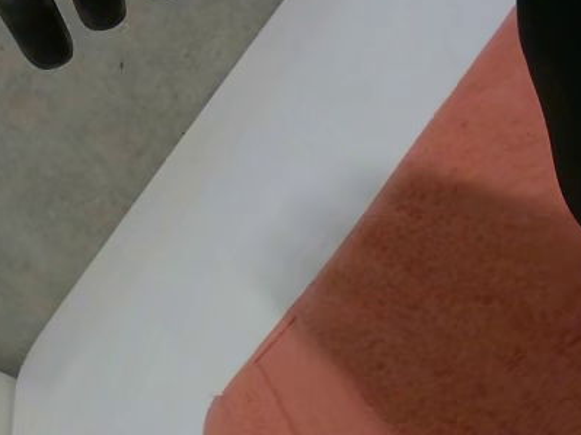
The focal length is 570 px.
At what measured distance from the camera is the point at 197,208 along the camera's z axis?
478mm

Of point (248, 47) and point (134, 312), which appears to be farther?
point (248, 47)

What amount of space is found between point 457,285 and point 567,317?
0.152 ft

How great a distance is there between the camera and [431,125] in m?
0.289

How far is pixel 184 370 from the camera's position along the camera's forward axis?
34.4 cm

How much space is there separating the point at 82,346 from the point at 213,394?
0.250 metres

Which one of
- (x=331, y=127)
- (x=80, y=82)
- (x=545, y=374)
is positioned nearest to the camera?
(x=545, y=374)

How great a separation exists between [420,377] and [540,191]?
8.3 centimetres

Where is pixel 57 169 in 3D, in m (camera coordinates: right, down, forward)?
(-0.252, -0.052, 0.607)

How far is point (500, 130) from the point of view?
250mm

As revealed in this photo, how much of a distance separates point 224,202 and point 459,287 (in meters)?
0.250

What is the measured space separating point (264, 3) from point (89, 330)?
15.77 inches

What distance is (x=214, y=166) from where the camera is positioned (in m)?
0.505

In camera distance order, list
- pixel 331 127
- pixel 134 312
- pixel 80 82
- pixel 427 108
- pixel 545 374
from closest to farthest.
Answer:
pixel 545 374 < pixel 427 108 < pixel 331 127 < pixel 134 312 < pixel 80 82

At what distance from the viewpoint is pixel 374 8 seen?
1.388 ft

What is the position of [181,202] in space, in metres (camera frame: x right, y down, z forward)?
(-0.100, -0.014, 0.520)

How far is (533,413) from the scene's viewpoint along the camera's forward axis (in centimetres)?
17.3

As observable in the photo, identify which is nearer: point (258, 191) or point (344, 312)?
point (344, 312)

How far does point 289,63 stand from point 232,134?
0.082 m

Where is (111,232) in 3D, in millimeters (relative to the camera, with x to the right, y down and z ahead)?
(-205, 16, 648)

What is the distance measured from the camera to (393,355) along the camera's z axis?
22.6 centimetres

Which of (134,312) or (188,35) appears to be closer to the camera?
(134,312)

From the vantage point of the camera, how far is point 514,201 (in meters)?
0.222
